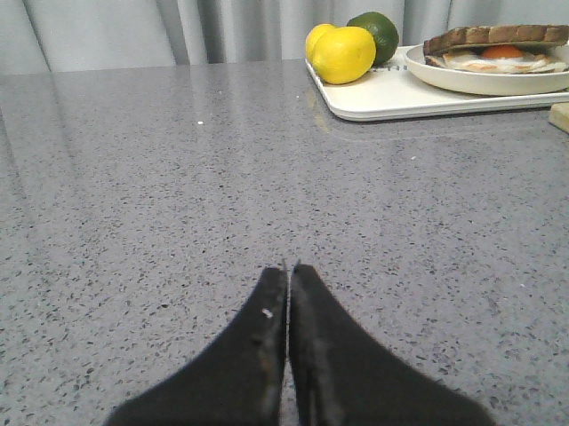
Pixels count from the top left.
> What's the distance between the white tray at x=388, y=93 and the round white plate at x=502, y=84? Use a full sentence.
The round white plate at x=502, y=84 lies at a distance from the white tray at x=388, y=93 of about 11.3 centimetres.
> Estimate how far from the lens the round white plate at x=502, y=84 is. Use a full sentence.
In camera coordinates, the round white plate at x=502, y=84 has a depth of 42.6 centimetres.
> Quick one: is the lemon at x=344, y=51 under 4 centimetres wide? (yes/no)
No.
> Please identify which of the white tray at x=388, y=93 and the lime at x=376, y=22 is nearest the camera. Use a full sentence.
Of the lime at x=376, y=22 and the white tray at x=388, y=93, the one nearer the lens is the white tray.
